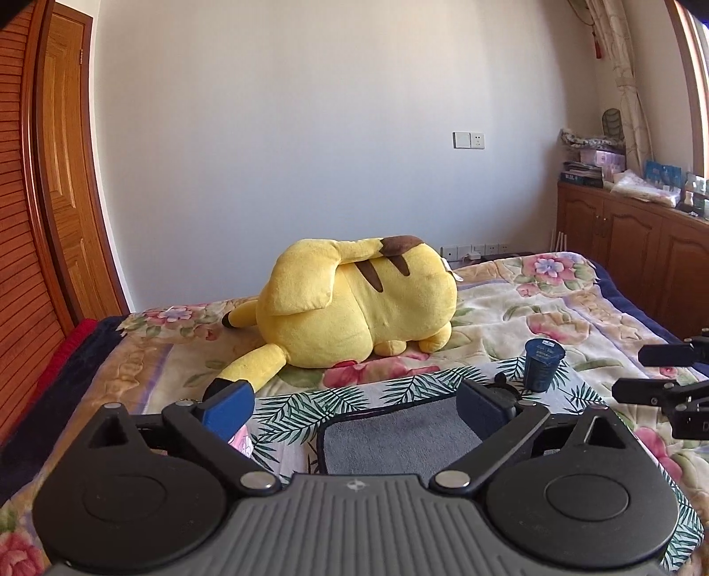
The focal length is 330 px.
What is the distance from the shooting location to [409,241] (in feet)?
1.986

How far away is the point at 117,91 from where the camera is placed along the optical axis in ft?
3.444

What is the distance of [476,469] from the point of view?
0.205 feet

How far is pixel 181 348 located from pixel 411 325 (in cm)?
49.2

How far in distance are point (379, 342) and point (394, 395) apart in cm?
13.7

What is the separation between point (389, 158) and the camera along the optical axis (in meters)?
1.416

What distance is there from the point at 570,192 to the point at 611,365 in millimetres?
1361

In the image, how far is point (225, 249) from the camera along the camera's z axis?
1.512 metres

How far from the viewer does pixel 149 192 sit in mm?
1322

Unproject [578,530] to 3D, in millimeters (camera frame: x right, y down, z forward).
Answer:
(39, 40, 38)

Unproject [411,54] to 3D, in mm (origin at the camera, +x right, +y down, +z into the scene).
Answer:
(252, -1185, 1195)

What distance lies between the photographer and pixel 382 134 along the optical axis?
1362 millimetres

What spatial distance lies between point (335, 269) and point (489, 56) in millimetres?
1529

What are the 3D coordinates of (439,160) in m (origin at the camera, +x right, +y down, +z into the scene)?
(0.391, -0.701, 1.437)

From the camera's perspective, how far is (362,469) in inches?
13.90

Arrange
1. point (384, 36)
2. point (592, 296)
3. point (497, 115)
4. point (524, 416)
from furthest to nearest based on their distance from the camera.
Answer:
1. point (497, 115)
2. point (384, 36)
3. point (592, 296)
4. point (524, 416)

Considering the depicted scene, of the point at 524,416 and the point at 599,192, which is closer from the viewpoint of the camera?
the point at 524,416

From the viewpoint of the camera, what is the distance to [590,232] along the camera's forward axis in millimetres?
1344

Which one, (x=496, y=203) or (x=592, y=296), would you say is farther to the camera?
(x=496, y=203)

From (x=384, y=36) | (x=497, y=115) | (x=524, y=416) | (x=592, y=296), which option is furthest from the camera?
(x=497, y=115)

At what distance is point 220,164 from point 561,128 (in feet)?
5.920

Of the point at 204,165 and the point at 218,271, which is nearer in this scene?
the point at 204,165

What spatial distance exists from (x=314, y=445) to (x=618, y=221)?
154.9cm
